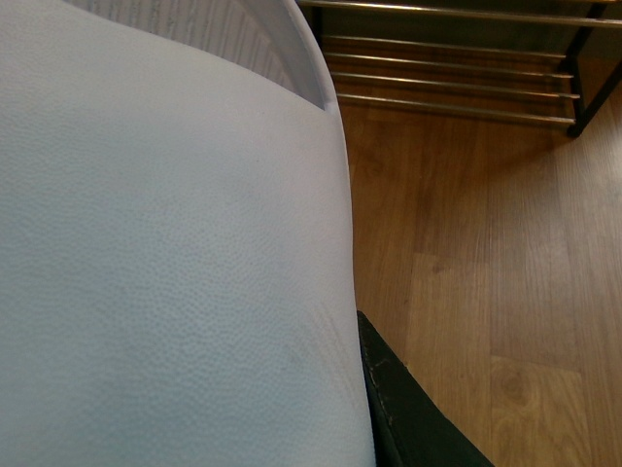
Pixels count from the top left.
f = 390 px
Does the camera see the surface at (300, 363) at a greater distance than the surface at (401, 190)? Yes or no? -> no
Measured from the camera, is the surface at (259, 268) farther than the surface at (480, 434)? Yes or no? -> no
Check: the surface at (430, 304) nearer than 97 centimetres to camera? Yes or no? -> yes
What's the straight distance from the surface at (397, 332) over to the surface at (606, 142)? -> 48.5 centimetres
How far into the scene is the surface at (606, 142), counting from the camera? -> 62.8 centimetres
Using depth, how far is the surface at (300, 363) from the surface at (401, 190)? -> 56.5 centimetres
